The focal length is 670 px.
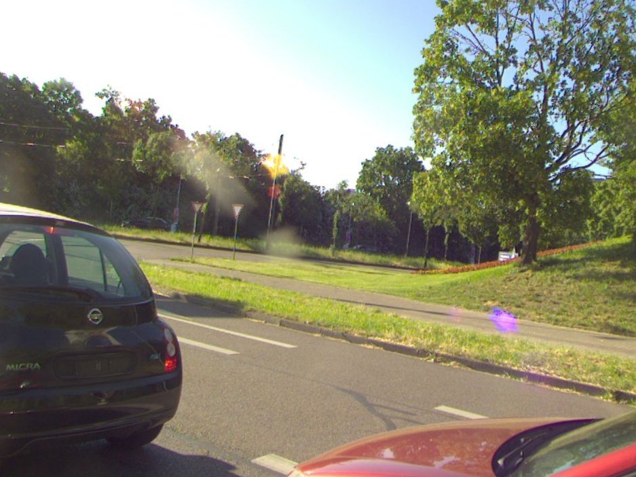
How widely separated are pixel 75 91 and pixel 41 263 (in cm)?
7695

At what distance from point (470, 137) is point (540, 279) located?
556cm

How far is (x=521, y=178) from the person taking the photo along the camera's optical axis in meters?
22.2

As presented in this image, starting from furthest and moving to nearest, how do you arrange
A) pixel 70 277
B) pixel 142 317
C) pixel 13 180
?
pixel 13 180 → pixel 142 317 → pixel 70 277

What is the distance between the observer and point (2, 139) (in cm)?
6561

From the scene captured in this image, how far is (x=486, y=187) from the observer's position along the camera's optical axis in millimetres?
22010

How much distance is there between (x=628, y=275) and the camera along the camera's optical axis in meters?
20.1

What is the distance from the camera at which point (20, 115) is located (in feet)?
218

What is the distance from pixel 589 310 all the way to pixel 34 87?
2766 inches

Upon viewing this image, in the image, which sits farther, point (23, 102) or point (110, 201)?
point (110, 201)

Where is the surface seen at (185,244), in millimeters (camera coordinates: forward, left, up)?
(46420, 8963, -410)

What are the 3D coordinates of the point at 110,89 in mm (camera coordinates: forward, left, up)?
(77347, 23145, 16110)

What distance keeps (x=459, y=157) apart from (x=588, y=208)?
13.8 ft

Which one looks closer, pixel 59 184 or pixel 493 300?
pixel 493 300

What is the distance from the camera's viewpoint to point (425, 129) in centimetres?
2177

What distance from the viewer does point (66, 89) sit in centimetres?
7643

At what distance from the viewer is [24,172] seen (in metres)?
66.8

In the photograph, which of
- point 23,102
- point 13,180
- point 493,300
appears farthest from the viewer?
point 13,180

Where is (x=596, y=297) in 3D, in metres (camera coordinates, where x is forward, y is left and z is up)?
(19.02, -8.13, -1.66)

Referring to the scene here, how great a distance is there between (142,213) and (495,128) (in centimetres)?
6041

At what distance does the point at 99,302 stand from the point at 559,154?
18.7 m

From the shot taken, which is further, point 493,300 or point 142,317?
point 493,300

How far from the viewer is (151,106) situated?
79850mm
